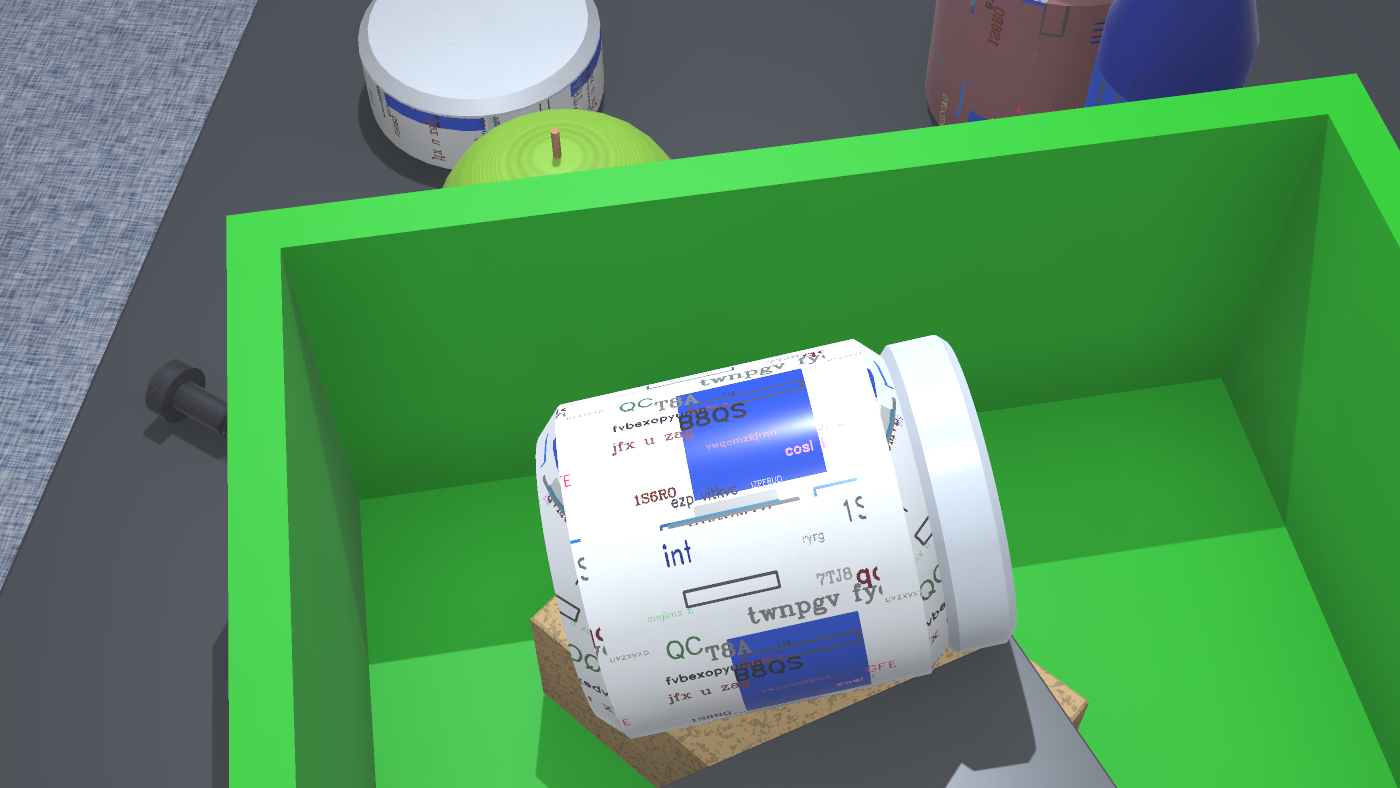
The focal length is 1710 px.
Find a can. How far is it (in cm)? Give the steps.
Pixel: (475, 67)
Opposite edges: (366, 84), (603, 84)
Size in pixels = 603 - 366 = 237 px
True size ≈ 8.2 cm
Distance = focal length × true size / size in pixels = 1710 × 8.2 / 237 = 59.2 cm
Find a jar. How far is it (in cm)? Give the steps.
Pixel: (772, 532)
Opposite edges: (553, 581), (994, 483)
Size in pixels = √((994 - 553)² + (581 - 483)²) = 452 px
True size ≈ 9.3 cm
Distance = focal length × true size / size in pixels = 1710 × 9.3 / 452 = 35.2 cm
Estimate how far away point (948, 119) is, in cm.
60.0
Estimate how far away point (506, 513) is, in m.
0.517
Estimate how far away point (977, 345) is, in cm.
50.8
